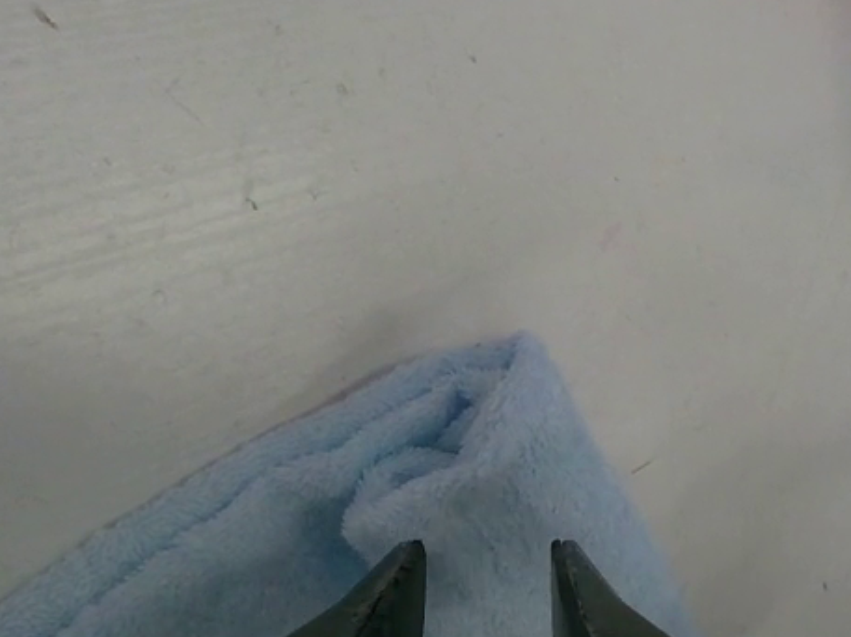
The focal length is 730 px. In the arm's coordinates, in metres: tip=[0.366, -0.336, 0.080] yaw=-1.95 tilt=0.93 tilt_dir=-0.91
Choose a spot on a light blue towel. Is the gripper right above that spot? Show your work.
Light blue towel: at (462, 451)
Where the gripper would land: (402, 516)
Gap right in the image ~ 0.018 m
Gap up in the image ~ 0.015 m
Image right, in the arm's axes = (cos(yaw), sin(yaw)) = (cos(-1.95), sin(-1.95)) = (-0.370, -0.929)
Image up, in the arm's axes = (-sin(yaw), cos(yaw)) = (0.929, -0.370)
Move = gap right * image right + gap up * image up = 0.018 * (-0.370, -0.929) + 0.015 * (0.929, -0.370) = (0.007, -0.022) m
New position = tip + move = (0.366, -0.336) + (0.007, -0.022) = (0.373, -0.358) m
Length of the move = sqrt(0.007**2 + (-0.022)**2) = 0.023 m
Lined up (within 0.02 m)? 0.023 >= 0.02, so no
